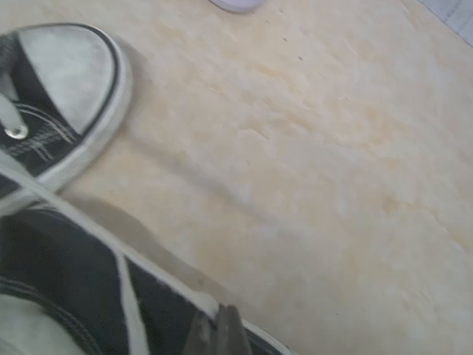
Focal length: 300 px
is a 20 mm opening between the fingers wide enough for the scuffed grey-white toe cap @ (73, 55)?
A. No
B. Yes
A
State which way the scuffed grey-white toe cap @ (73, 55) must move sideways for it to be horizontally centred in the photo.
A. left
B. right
B
